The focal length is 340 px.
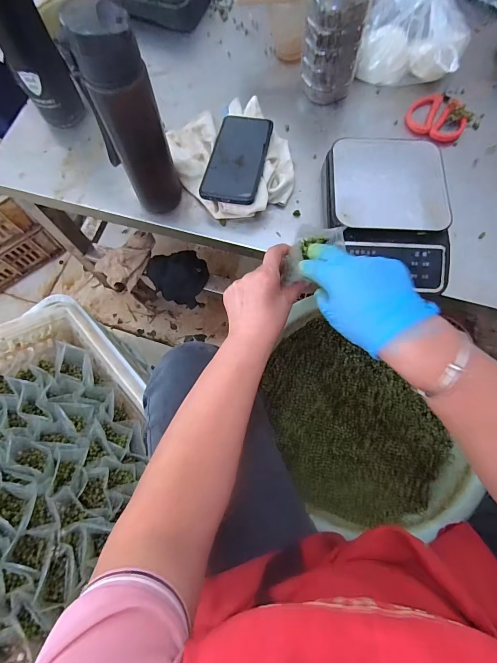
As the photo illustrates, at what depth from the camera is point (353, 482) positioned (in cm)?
52.5

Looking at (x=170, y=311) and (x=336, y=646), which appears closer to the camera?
(x=336, y=646)

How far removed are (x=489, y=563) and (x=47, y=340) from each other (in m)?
0.748

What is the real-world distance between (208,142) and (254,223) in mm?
141

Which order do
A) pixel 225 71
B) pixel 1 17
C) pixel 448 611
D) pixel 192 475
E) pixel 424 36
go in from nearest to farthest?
pixel 192 475 < pixel 448 611 < pixel 1 17 < pixel 424 36 < pixel 225 71

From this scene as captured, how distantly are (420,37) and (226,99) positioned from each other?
0.997 ft

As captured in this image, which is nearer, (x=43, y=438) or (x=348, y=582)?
(x=348, y=582)

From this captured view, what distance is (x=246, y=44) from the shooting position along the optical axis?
0.607 m

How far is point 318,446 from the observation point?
53.7cm

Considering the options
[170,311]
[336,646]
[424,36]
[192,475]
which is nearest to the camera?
[336,646]

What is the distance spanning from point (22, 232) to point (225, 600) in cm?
91.9

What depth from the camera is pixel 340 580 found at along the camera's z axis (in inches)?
14.58

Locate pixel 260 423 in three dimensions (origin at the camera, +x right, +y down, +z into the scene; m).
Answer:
(0.015, 0.115, 0.420)

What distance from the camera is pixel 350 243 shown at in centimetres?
43.2

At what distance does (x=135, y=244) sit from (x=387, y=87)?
544 mm

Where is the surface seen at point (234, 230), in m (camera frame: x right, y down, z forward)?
(-0.020, -0.148, 0.492)

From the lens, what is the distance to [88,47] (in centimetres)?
30.1

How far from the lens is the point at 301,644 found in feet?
0.704

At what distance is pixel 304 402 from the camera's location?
554 millimetres

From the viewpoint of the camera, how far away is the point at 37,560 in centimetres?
46.9

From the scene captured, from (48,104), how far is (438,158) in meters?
0.574

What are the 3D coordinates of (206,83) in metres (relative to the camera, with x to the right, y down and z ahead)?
(-0.073, -0.429, 0.582)

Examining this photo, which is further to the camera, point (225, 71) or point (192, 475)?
point (225, 71)
